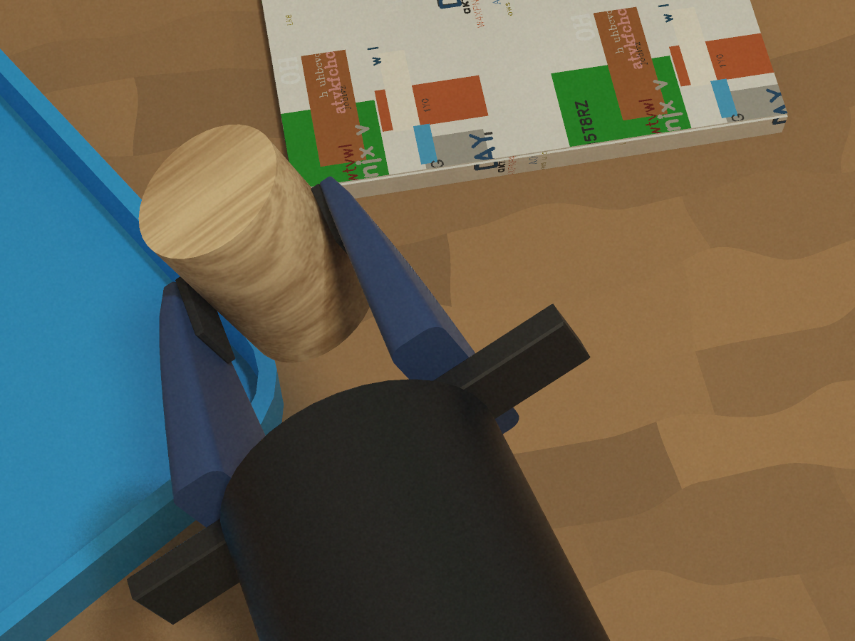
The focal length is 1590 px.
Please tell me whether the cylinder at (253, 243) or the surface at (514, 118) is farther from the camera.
the surface at (514, 118)
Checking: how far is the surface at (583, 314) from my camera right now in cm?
64.2 centimeters
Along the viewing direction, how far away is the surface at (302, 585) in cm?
27.5 centimeters
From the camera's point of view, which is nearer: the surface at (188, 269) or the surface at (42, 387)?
the surface at (188, 269)
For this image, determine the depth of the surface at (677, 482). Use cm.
61.1 centimeters
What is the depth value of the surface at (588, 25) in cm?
68.8 centimeters
